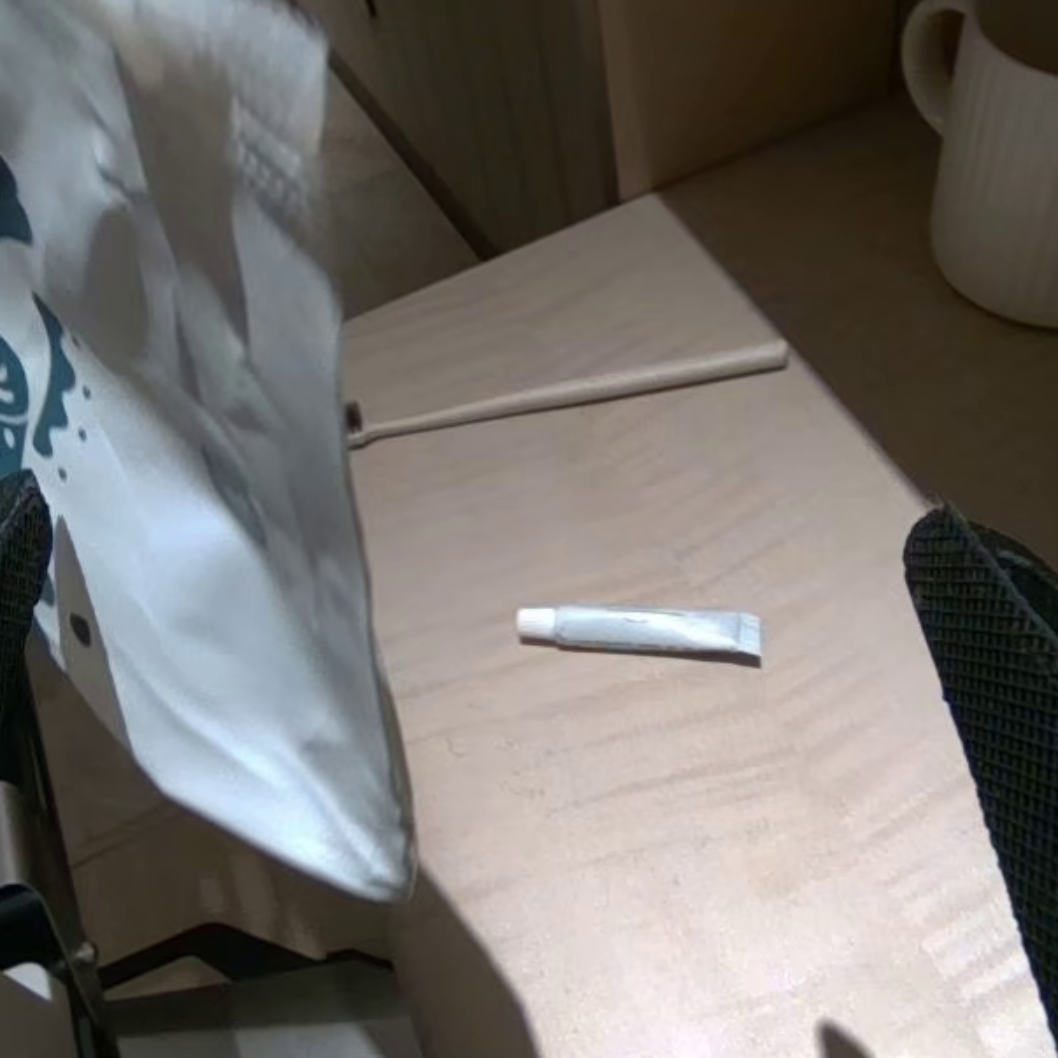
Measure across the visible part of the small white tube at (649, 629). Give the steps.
Physical size: about 7.7 cm
Endpoints: (514, 619), (761, 639)
Apparent size = sqrt((761 - 514)^2 + (639 - 619)^2) = 248 px
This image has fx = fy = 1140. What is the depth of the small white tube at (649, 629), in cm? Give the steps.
Distance from the camera = focal length * physical size / apparent size = 1140 * 7.7 / 248 = 35.4 cm
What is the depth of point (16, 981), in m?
0.429
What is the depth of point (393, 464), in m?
0.435
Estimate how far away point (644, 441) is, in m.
0.410
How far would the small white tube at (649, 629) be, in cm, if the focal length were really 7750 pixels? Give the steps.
Distance from the camera = focal length * physical size / apparent size = 7750 * 7.7 / 248 = 240.6 cm
